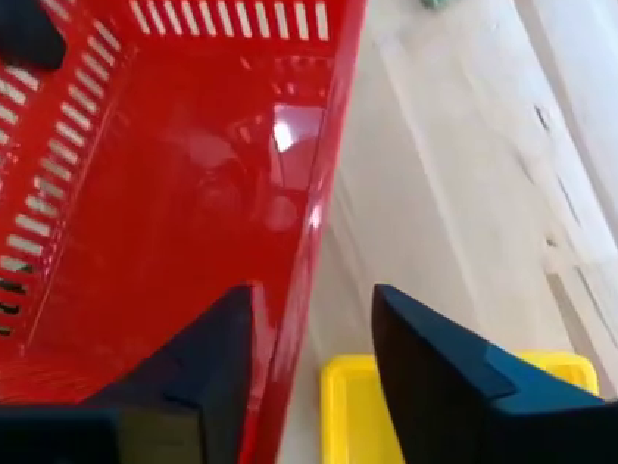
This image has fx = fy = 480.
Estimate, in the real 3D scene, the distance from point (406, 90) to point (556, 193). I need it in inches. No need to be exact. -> 4
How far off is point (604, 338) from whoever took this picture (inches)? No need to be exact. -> 10
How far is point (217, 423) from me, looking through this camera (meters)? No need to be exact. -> 0.06
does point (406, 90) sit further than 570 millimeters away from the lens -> No
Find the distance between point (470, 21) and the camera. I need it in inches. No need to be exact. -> 11
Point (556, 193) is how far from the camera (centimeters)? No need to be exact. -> 27
